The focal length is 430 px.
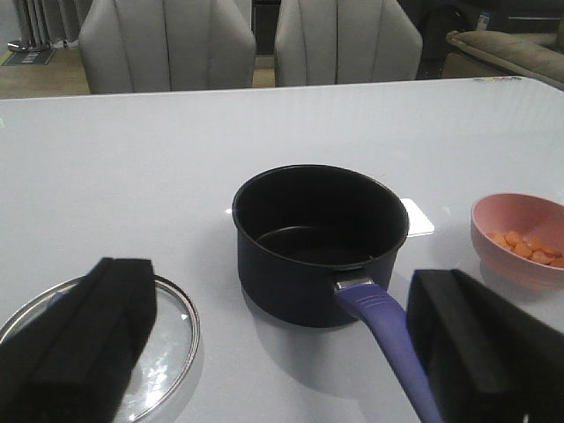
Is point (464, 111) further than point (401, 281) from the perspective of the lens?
Yes

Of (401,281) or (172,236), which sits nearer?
(401,281)

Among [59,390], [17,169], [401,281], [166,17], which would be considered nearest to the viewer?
[59,390]

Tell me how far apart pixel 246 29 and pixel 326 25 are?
262mm

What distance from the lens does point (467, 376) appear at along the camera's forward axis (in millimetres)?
74

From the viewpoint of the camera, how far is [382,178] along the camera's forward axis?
2.092 feet

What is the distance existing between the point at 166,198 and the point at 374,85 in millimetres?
605

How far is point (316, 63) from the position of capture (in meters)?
1.334

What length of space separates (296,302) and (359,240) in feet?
0.453

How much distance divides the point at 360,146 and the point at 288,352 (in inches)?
16.64

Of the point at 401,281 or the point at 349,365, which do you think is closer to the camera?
the point at 349,365

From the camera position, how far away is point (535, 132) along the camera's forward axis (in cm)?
80.3

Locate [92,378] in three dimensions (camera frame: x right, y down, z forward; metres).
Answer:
(-0.031, 0.030, 0.071)

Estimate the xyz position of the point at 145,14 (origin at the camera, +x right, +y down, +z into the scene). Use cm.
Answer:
(-37.4, -48.4, 118.9)

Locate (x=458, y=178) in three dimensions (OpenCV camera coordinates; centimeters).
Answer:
(26.3, -2.0, 64.8)

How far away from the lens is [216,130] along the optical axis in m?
0.746

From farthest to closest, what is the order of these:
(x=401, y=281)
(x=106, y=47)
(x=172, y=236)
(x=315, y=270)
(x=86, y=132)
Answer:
(x=106, y=47) → (x=86, y=132) → (x=172, y=236) → (x=401, y=281) → (x=315, y=270)

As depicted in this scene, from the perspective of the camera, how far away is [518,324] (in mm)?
77

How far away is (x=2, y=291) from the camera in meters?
0.424

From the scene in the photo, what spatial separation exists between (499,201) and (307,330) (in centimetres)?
27.9

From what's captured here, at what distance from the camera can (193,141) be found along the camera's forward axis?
70.8cm

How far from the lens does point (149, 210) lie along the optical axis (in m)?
0.544
